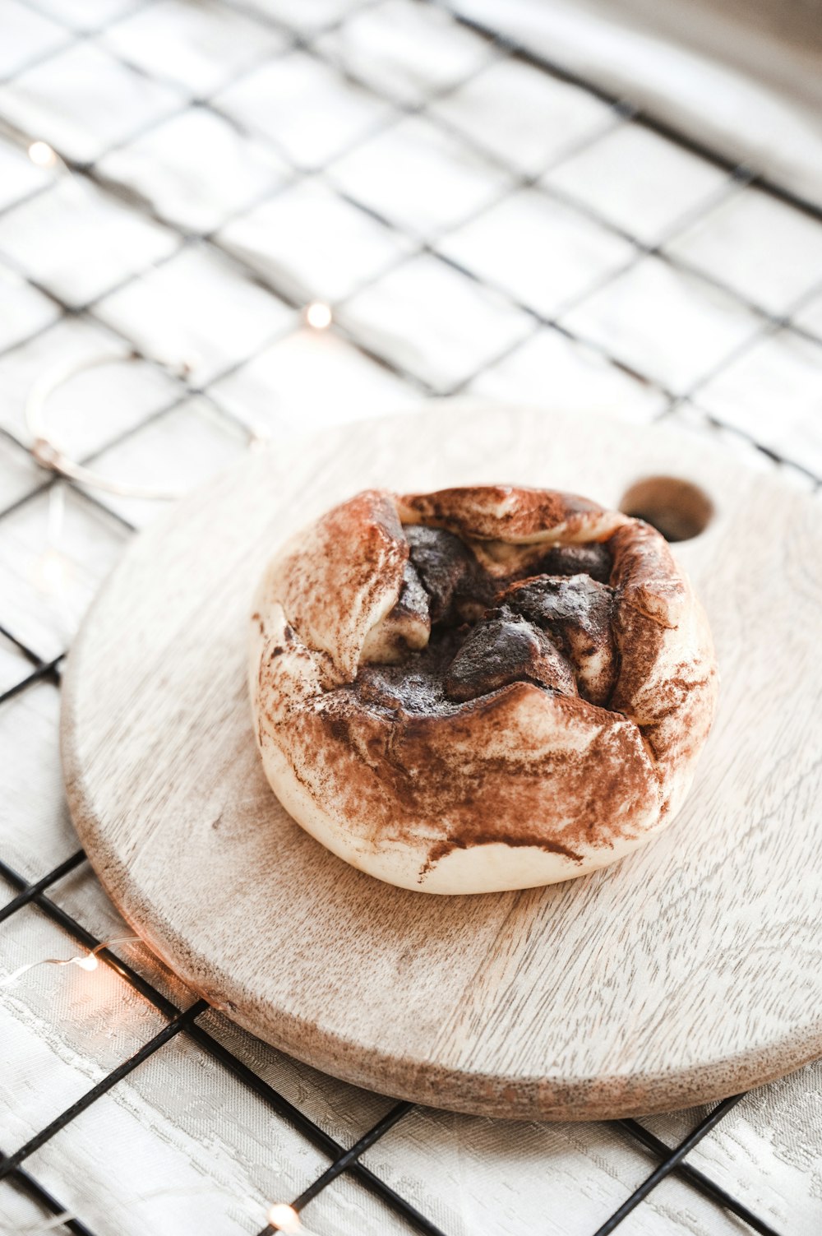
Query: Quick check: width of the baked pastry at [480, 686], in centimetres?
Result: Looks like 9.5 centimetres.
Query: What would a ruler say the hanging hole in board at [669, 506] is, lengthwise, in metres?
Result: Maybe 0.022 metres.
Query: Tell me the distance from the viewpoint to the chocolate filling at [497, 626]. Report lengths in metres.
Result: 0.389 metres or so.
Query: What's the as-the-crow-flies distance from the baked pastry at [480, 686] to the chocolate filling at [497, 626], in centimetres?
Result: I'd say 1.4 centimetres.
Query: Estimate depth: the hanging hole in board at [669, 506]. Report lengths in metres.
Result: Depth: 0.475 metres.
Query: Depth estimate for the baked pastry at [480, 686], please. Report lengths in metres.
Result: The depth is 0.383 metres.
